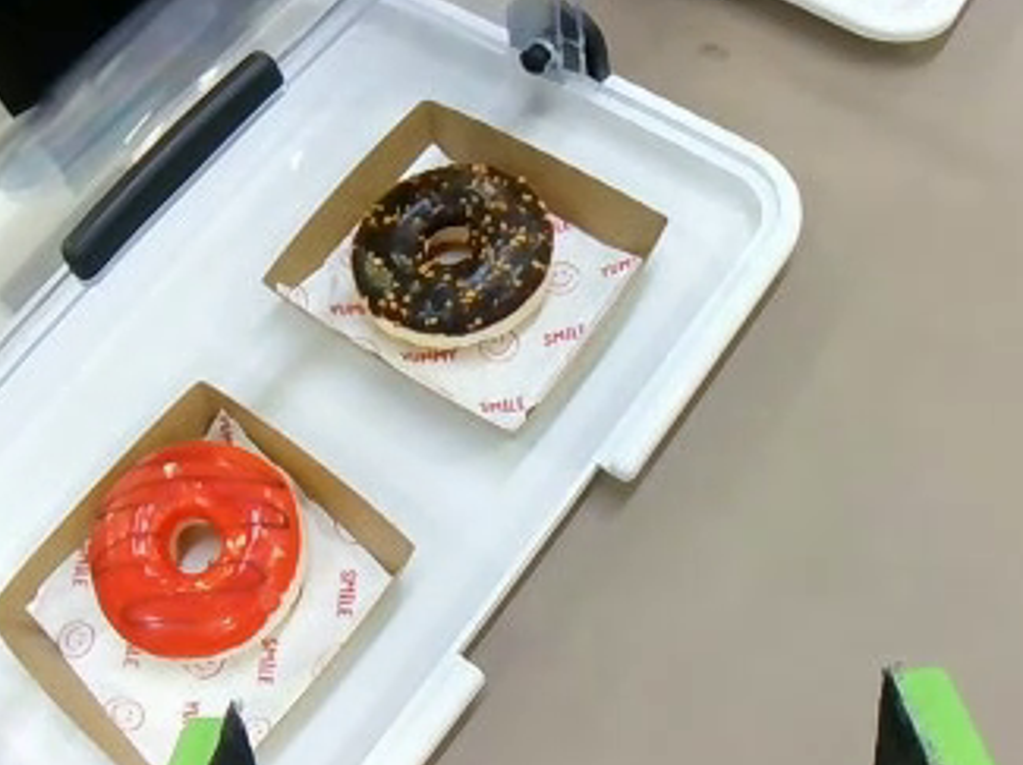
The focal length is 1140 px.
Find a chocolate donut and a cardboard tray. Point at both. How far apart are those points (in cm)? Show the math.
Chocolate donut: pixel (454, 250), depth ~ 51.7 cm
Cardboard tray: pixel (203, 401), depth ~ 48.6 cm
Gap across the image ~ 12.9 cm
Depth gap = 51.7 - 48.6 = 3.1 cm
Total distance = sqrt(gap across the image**2 + depth gap**2) = sqrt(12.9**2 + 3.1**2) = 13.3 cm
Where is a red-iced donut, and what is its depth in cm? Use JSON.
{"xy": [174, 612], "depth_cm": 43.8}
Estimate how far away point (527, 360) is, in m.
0.51
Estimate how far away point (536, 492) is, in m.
0.48
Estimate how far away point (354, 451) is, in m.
0.50
